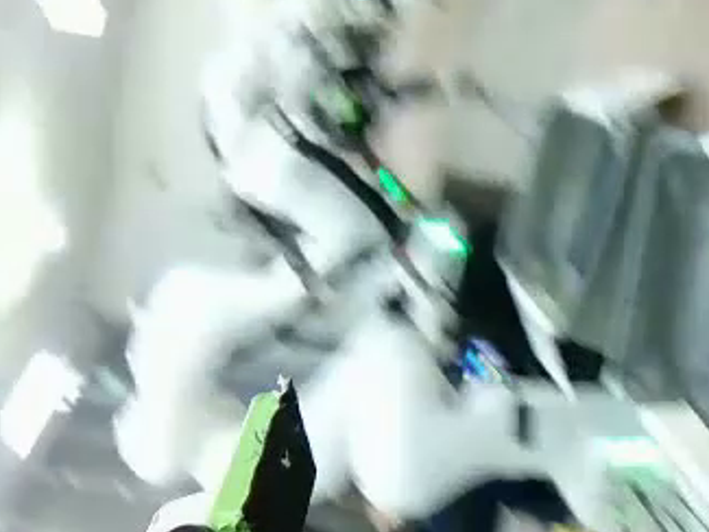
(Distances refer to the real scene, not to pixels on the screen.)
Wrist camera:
Straight-line distance, the spot at (559, 417) to the spot at (7, 280)? Answer: Straight line: 379.9 cm.
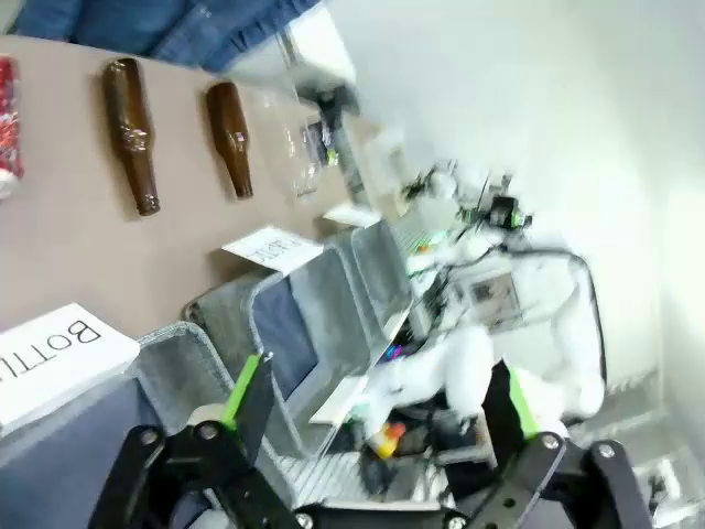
Straight-line distance, the spot at (383, 83) to the spot at (479, 316)? Answer: Straight line: 220.8 cm.
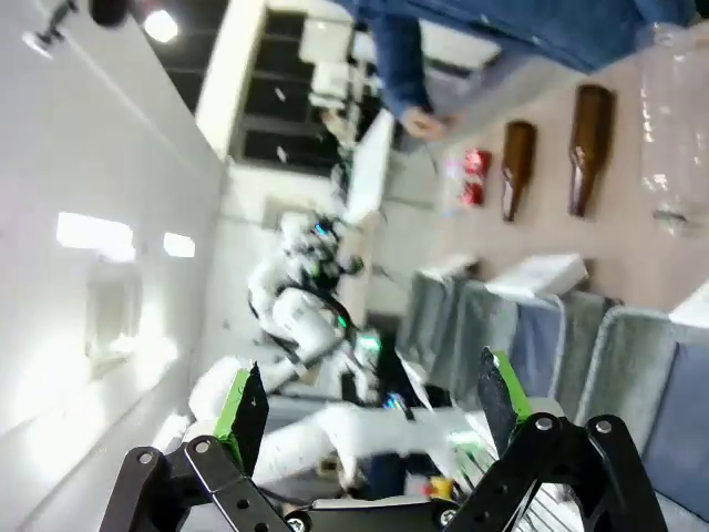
Straight-line distance, the spot at (335, 234) to the spot at (181, 402)? Answer: Straight line: 465.9 cm.
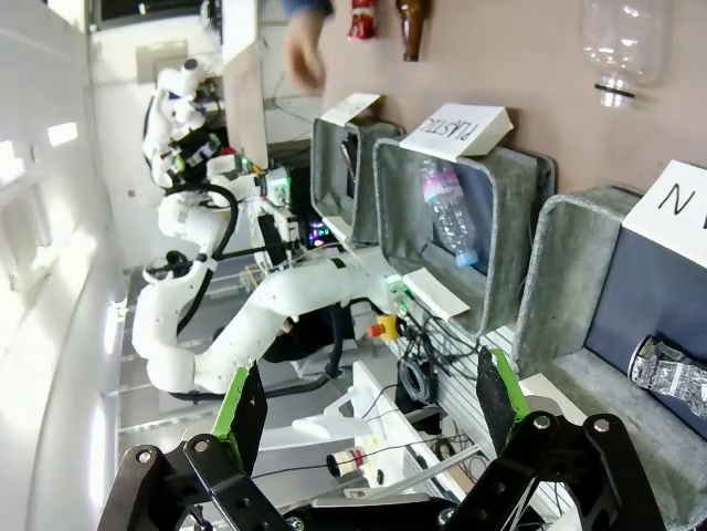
Straight-line distance, the spot at (82, 357) to the spot at (610, 482)? Answer: Straight line: 411.8 cm.
